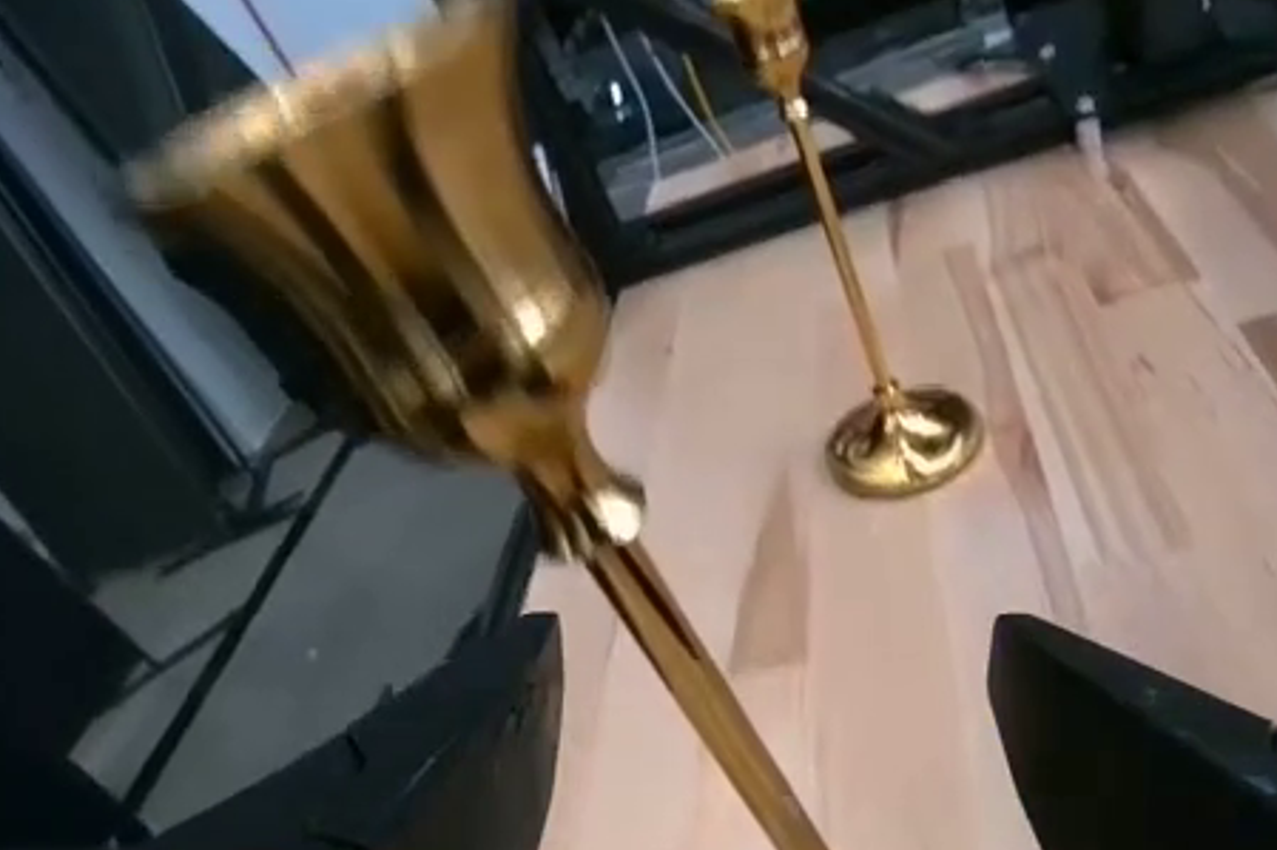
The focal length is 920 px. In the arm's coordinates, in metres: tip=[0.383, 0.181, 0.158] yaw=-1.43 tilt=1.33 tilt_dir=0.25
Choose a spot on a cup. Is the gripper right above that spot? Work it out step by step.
Cup: pixel (385, 174)
Where the gripper would land: (795, 644)
Offset right in the image ≈ -0.008 m
Offset up in the image ≈ -0.009 m (as if seen from straight overhead; perspective puts the point's pixel above the landing spot)
Image right, in the arm's axes = (cos(yaw), sin(yaw)) = (cos(-1.43), sin(-1.43)) = (0.140, -0.990)
Image up, in the arm's axes = (-sin(yaw), cos(yaw)) = (0.990, 0.140)
Move = offset right × image right + offset up × image up = -0.008 × (0.140, -0.990) + (-0.009) × (0.990, 0.140) = (-0.010, 0.007) m
Goal = tip + move = (0.383, 0.181) + (-0.010, 0.007) = (0.373, 0.188) m
Length of the move = √((-0.010)² + 0.007²) = 0.012 m
Lined up (within 0.02 m)? 0.012 < 0.02, so yes
